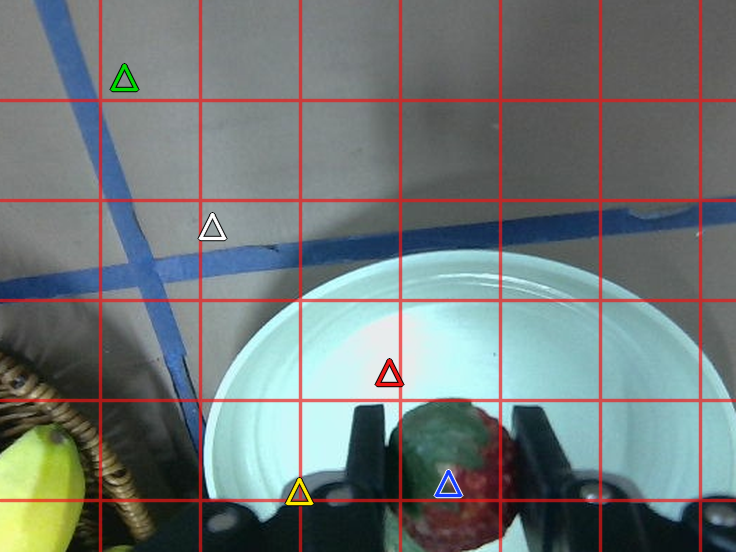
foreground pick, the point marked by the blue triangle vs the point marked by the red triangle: point marked by the blue triangle
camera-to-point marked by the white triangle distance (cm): 23.5
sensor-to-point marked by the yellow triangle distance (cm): 11.6
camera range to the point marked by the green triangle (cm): 21.6
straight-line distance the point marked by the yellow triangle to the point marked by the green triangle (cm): 15.7
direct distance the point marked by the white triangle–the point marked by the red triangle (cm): 8.3
